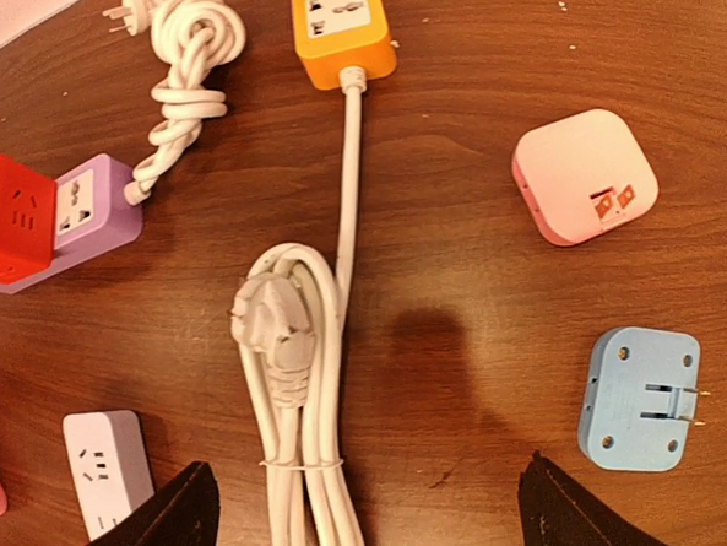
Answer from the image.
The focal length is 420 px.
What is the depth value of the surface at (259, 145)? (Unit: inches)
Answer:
8.7
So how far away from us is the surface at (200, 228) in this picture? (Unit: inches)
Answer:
8.7
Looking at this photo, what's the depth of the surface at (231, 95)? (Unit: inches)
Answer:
9.2
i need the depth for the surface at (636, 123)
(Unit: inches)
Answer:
7.3
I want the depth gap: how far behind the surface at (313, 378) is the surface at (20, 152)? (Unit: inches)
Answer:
4.0
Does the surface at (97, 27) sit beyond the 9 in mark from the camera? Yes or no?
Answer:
Yes
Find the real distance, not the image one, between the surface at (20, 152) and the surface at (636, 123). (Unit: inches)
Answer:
18.5
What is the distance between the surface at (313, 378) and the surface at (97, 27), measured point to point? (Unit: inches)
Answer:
14.5
